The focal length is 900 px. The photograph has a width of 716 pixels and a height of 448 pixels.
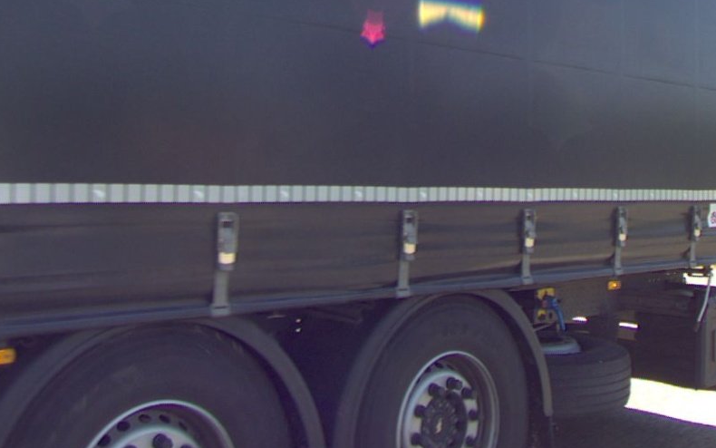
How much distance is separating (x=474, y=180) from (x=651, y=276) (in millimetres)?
2484

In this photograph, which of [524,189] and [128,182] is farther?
[524,189]

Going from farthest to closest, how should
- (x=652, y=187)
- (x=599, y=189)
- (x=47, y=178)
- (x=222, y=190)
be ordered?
(x=652, y=187) > (x=599, y=189) > (x=222, y=190) > (x=47, y=178)

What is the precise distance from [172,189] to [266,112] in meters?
0.48

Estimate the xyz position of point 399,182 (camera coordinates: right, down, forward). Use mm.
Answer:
(143, -138, 3136)

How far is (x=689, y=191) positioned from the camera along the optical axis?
4.60 metres

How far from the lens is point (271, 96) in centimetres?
287

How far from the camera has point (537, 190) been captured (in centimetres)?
363

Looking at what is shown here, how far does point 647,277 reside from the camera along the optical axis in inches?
214

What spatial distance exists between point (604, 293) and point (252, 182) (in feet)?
9.84

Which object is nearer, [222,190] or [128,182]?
[128,182]

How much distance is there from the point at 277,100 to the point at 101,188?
70cm

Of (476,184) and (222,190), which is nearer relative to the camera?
(222,190)

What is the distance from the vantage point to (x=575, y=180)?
3885 mm

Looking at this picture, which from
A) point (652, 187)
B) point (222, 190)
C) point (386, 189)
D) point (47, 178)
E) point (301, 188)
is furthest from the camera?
point (652, 187)

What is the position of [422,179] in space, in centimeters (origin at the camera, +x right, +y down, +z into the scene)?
(23, -16, 326)

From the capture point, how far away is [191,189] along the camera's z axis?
8.43ft

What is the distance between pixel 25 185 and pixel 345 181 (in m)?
1.06

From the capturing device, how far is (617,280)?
17.1 feet

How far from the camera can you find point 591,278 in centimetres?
450

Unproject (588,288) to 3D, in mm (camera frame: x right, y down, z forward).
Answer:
(1257, 340, 4942)

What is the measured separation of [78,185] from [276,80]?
0.79 m

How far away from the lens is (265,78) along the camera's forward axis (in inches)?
112
